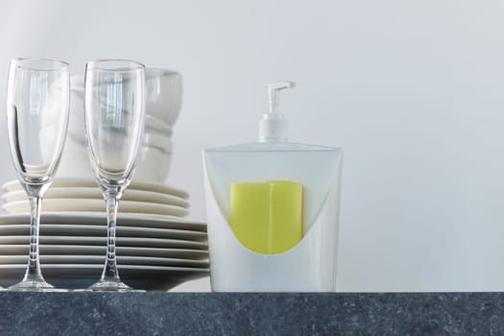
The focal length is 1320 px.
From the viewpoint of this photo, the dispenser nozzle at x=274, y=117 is 135 centimeters away.
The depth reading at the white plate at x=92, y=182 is 138 centimeters.
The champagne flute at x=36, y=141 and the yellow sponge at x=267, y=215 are 23 centimeters apart.
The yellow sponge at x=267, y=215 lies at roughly 128 centimeters from the camera.
